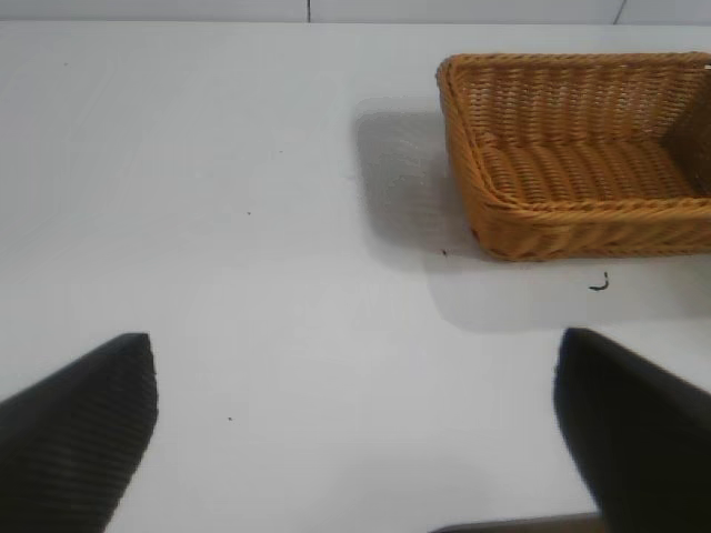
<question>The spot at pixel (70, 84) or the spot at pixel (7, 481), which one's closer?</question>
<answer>spot at pixel (7, 481)</answer>
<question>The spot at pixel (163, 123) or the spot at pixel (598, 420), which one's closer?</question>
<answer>spot at pixel (598, 420)</answer>
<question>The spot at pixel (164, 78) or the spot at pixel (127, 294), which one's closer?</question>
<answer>spot at pixel (127, 294)</answer>
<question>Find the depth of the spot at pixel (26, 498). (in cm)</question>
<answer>7.9</answer>
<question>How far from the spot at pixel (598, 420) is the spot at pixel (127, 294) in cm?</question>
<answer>38.8</answer>
